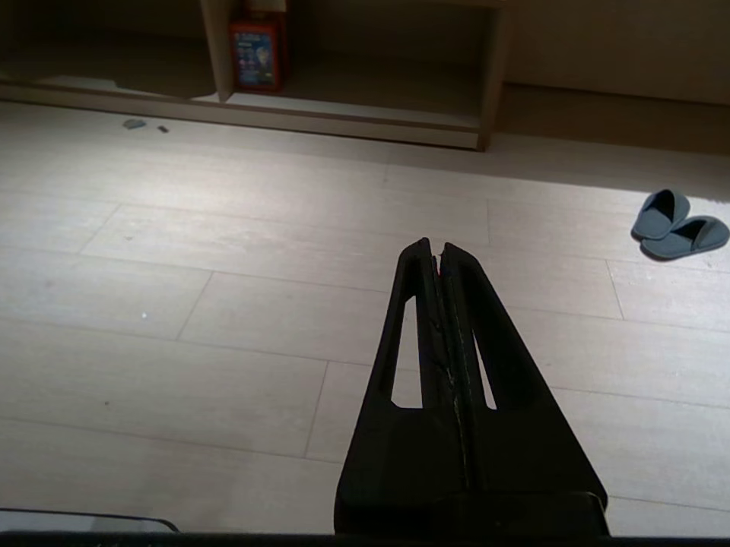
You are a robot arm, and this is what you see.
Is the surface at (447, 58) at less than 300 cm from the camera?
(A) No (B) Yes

B

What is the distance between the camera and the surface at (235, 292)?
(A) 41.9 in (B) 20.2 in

A

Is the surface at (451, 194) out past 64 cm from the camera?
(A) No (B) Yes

B

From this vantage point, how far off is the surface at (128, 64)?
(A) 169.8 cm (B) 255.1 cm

A

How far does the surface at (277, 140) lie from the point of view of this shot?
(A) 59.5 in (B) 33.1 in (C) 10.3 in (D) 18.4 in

A

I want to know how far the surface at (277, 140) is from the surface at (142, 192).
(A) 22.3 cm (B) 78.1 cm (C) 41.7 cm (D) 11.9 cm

C

